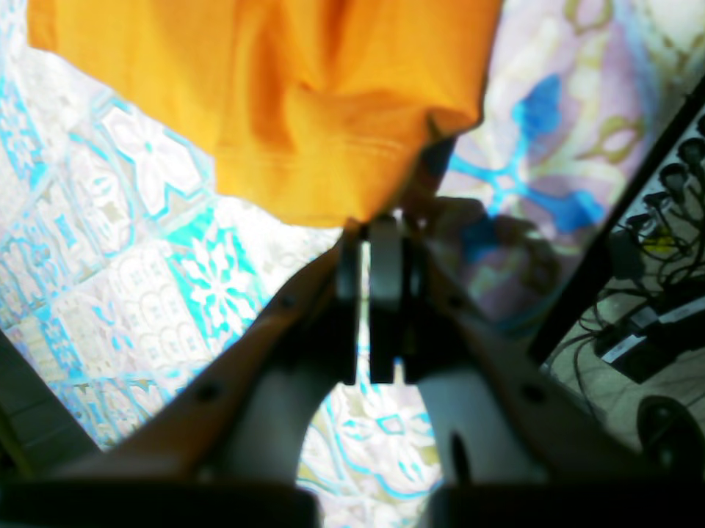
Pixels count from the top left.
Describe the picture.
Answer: A dark gripper is at an orange cloth lying on a colourful patterned surface, with tangled cables and black devices off to the right.
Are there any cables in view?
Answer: Yes, there are tangled dark cables on the right side.
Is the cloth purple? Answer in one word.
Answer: Orange.
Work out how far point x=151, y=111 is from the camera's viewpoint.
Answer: about 8.6 inches
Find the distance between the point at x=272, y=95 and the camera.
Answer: about 5.7 inches
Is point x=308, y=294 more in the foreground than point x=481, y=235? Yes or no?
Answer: yes
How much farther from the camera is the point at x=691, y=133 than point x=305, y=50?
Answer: about 17.3 inches
